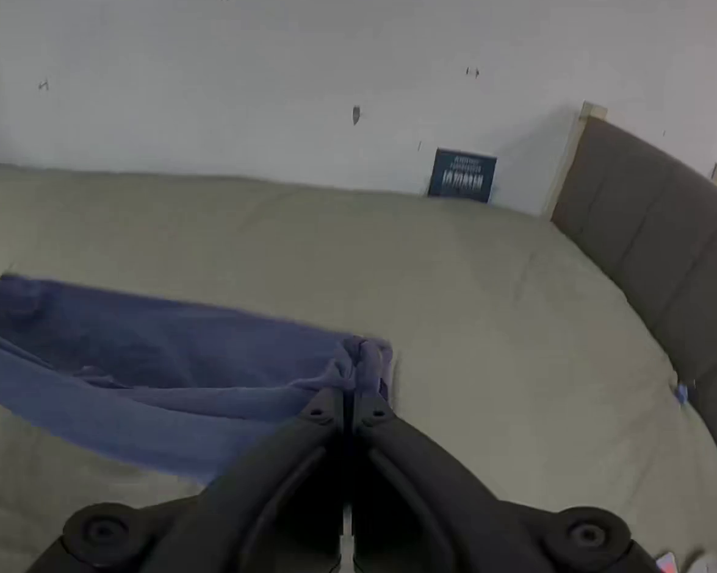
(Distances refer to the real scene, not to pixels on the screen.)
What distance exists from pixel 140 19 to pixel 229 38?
261mm

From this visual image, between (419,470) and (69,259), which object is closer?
(419,470)

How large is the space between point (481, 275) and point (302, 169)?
1.770 feet

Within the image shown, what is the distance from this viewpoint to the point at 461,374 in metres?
0.427

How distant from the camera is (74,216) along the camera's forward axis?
0.582 m

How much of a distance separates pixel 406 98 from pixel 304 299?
1.880 feet

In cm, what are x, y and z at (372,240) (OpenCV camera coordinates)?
(2.7, -8.8, 65.9)

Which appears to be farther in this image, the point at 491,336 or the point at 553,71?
the point at 553,71

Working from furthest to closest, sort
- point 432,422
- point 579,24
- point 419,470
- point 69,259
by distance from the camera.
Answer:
1. point 579,24
2. point 69,259
3. point 432,422
4. point 419,470

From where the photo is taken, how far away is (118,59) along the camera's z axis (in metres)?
0.627

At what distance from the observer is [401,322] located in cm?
49.3

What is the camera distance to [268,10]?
603 mm

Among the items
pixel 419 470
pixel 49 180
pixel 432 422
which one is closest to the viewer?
pixel 419 470

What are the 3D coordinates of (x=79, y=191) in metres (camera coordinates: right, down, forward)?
(-0.717, -0.218, 0.674)

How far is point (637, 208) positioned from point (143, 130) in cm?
119.9

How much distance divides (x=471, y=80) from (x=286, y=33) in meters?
0.467

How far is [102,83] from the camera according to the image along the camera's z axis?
25.98 inches

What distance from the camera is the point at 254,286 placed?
1.685 ft

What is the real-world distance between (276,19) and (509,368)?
33.11 inches

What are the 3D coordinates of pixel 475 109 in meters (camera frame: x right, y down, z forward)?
(0.302, -0.444, 0.772)

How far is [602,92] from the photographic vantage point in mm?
716

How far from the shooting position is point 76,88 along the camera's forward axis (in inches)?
25.76
